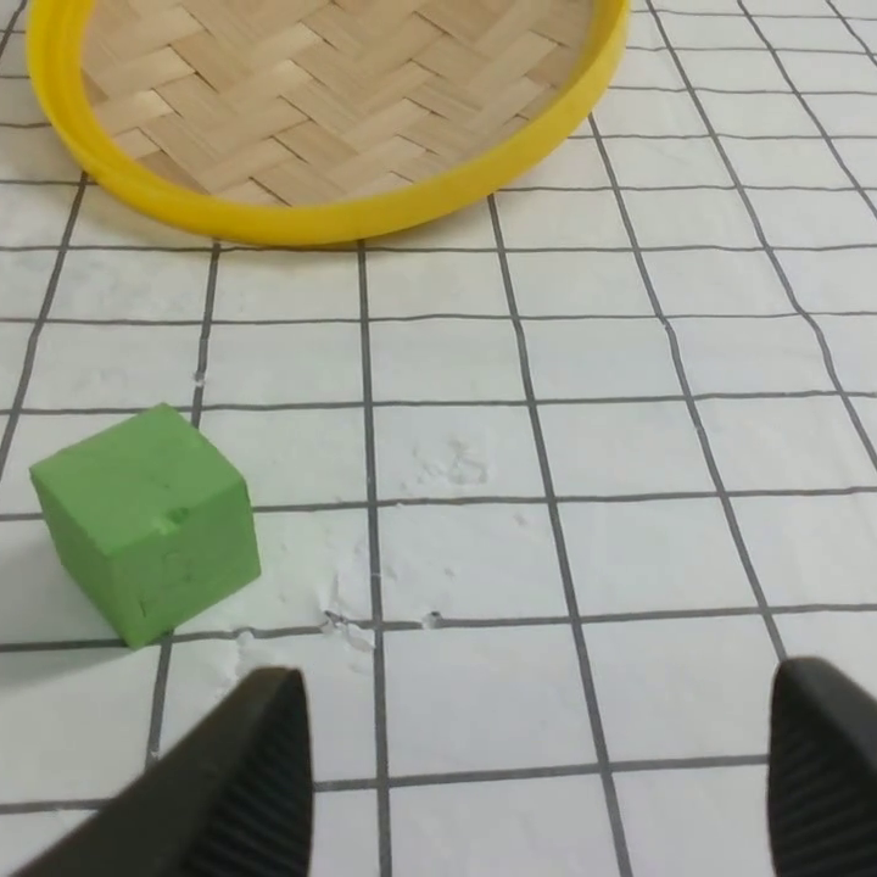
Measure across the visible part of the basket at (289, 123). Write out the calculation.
Real size ≈ 18.0 cm
Edges: (52, 123), (580, 123)
Size in the image = 580 − 52 = 528 px
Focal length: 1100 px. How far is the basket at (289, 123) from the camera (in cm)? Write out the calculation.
Distance = focal length × real size / size in the image = 1100 × 18.0 / 528 = 37.5 cm
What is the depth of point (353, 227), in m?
0.357
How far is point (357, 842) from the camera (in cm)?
22.4
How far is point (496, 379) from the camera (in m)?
0.327
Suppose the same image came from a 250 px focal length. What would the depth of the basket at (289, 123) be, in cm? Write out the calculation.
Distance = focal length × real size / size in the image = 250 × 18.0 / 528 = 8.5 cm
